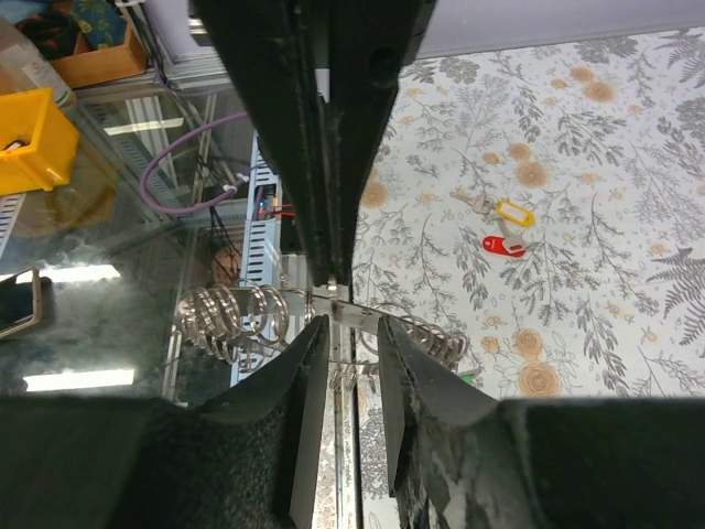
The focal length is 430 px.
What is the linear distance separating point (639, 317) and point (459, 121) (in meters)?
0.33

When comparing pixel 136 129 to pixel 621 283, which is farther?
pixel 136 129

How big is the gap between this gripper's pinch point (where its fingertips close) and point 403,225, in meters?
0.39

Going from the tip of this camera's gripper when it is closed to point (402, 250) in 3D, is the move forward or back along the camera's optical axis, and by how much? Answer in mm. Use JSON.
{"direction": "forward", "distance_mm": 360}

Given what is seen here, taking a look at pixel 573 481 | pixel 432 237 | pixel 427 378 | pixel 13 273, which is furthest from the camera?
pixel 13 273

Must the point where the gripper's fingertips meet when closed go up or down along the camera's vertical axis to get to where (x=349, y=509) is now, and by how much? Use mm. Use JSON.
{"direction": "down", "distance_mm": 201}

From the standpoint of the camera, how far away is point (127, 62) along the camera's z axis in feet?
2.25

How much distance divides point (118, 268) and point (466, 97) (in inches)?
20.68

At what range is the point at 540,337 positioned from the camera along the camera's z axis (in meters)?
0.45

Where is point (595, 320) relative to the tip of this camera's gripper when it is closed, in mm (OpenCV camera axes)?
(250, 34, 298)

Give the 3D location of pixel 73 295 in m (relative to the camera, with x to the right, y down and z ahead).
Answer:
(-0.351, 0.033, 0.529)

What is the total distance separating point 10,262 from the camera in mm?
564

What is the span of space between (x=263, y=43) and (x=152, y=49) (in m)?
0.73

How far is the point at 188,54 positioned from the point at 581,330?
71.8 cm

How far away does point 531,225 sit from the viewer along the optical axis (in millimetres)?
507

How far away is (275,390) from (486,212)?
482 millimetres

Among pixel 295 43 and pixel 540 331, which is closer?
pixel 295 43

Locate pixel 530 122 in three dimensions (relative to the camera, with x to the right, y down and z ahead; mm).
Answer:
(236, -199, 581)

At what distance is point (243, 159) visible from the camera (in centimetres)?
60.7

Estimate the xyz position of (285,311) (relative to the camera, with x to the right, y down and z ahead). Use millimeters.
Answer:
(-29, 17, 178)

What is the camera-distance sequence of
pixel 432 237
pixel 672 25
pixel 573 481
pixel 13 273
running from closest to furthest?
pixel 573 481 < pixel 432 237 < pixel 13 273 < pixel 672 25

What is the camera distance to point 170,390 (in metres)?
0.46

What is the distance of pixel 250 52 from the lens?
0.310 ft

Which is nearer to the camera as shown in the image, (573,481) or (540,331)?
(573,481)

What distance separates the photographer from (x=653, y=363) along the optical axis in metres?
0.42

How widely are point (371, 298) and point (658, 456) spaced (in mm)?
454

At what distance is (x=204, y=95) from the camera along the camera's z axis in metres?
0.69
